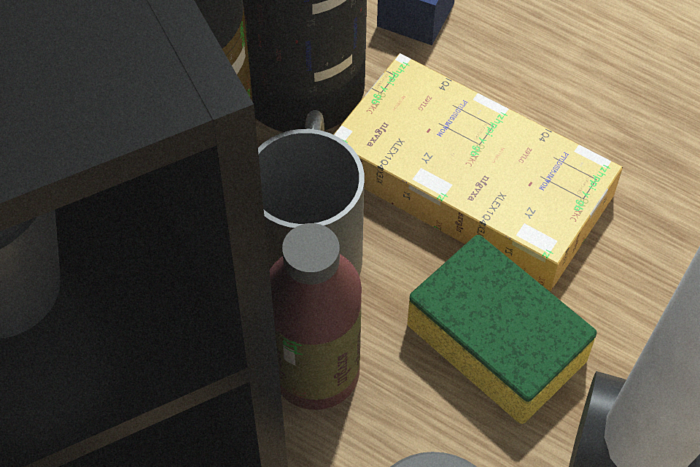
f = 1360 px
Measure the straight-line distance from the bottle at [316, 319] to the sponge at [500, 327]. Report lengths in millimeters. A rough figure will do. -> The sponge at [500, 327] lies at a distance from the bottle at [316, 319] of about 133 millimeters.
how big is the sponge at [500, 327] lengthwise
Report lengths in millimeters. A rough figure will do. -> Measured along its longest side, the sponge at [500, 327] is about 102 millimeters.
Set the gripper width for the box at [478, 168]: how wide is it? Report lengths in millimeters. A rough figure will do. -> The physical width of the box at [478, 168] comes out to 93 millimeters.
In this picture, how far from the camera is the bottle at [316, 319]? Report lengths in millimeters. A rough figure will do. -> The estimated depth of the bottle at [316, 319] from the camera is 731 millimeters.
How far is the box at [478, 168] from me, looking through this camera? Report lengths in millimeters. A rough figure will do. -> The depth of the box at [478, 168] is 873 millimeters.
